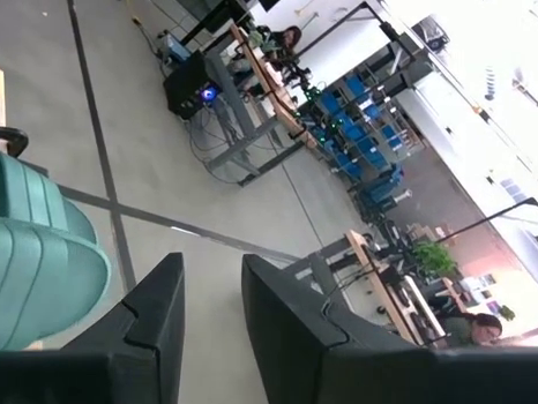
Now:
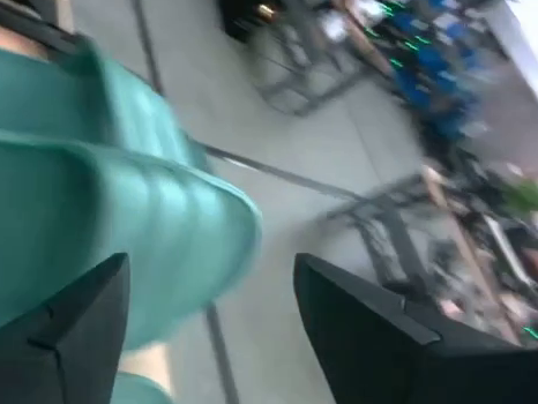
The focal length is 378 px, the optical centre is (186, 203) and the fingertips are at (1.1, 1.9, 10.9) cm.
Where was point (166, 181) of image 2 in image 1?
[28, 237]
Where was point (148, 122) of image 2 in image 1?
[35, 201]
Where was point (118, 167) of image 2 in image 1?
out of view
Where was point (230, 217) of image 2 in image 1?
[84, 263]
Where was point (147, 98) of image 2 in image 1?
[40, 184]
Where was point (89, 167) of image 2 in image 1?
out of view
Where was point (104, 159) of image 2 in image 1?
out of view
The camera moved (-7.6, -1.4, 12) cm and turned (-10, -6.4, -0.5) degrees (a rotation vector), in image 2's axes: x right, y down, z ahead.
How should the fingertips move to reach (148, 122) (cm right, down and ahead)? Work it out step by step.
Match in image 1: (35, 201)
Lens distortion: small
With the camera's turn undone = (35, 201) rotated by (10, 6.4, 0.5) degrees = (80, 134)
Shift in x = 80 − 148 = -68 px
Pixels from centre = 80 − 186 = -106 px
Depth = (focal length × move right − pixels from centre × move ahead) / shift = (378 × (-7.6) − (-106) × 12) / (-68) = (-2872.8 − (-1272)) / (-68) = -1600.8 / (-68) = 23.5 cm
Right of the camera = (x − centre x) × depth / focal length = (148 − 186) × 23.5 / 378 = -2.4 cm
Down from the camera = (y − centre y) × depth / focal length = (122 − 203) × 23.5 / 378 = -5.0 cm
Offset = (right, down, depth) − fingertips = (-2.4, -5.0, 23.5) − (1.1, 1.9, 10.9) = (-3.5, -6.9, 12.6) cm
Between the fingers? no
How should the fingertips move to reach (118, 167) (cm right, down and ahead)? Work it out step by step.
Match in image 1: out of view, so can't triangulate
Estimated depth ≈ 14.2 cm
Right of the camera = (x − centre x) × depth / focal length = (118 − 186) × 14.2 / 378 = -2.6 cm
Down from the camera = (y − centre y) × depth / focal length = (167 − 203) × 14.2 / 378 = -1.4 cm
Offset = (right, down, depth) − fingertips = (-2.6, -1.4, 14.2) − (1.1, 1.9, 10.9) = (-3.7, -3.3, 3.3) cm
Between the fingers? no
